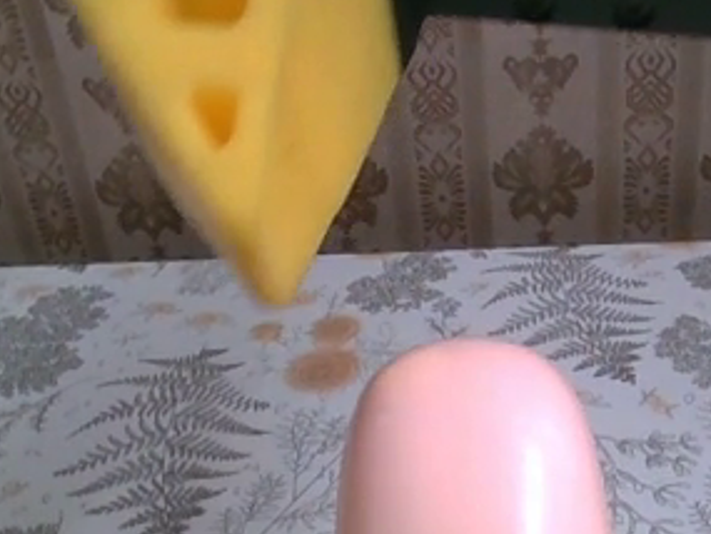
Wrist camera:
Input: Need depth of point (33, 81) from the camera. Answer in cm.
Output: 68.8 cm
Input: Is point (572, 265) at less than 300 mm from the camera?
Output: no
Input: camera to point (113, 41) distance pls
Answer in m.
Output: 0.101 m
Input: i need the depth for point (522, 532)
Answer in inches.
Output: 2.4 in
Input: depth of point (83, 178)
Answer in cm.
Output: 71.8 cm
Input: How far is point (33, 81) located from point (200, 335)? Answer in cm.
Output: 23.8 cm
